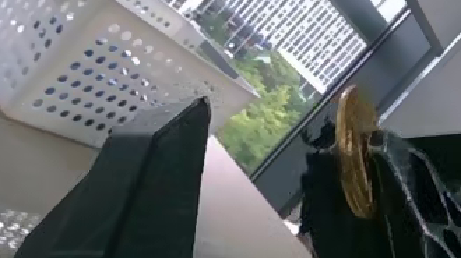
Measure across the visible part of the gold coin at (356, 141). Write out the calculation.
Actual size ≈ 2.4 cm
Endpoints: (354, 213), (358, 88)
Size in the image = √((358 - 354)² + (213 - 88)²) = 125 px
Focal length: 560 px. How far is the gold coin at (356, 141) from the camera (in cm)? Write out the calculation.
Depth = focal length · actual size / size in the image = 560 · 2.4 / 125 = 10.8 cm
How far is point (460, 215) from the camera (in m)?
0.119
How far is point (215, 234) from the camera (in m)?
0.491
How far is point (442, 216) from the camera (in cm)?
10.8
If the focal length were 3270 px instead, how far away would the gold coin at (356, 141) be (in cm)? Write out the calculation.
Depth = focal length · actual size / size in the image = 3270 · 2.4 / 125 = 62.8 cm
